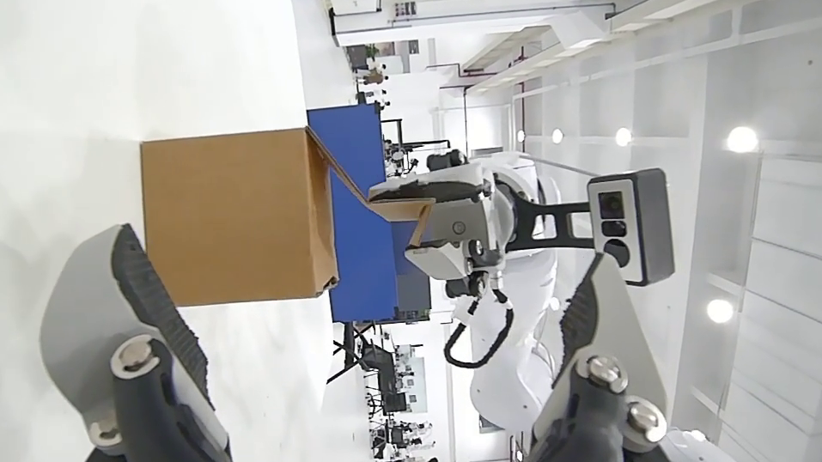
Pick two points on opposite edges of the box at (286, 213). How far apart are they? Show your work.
Real size ≈ 14.7 cm
Edges: (145, 226), (431, 201)
Apparent size = sqrt((431 - 145)^2 + (226 - 201)^2) = 287 px
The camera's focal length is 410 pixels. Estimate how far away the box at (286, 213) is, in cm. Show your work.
Distance = focal length * real size / apparent size = 410 * 14.7 / 287 = 21.0 cm
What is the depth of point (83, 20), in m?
0.159
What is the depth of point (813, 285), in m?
4.092
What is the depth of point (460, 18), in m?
6.072
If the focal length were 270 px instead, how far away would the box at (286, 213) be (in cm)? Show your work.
Distance = focal length * real size / apparent size = 270 * 14.7 / 287 = 13.8 cm
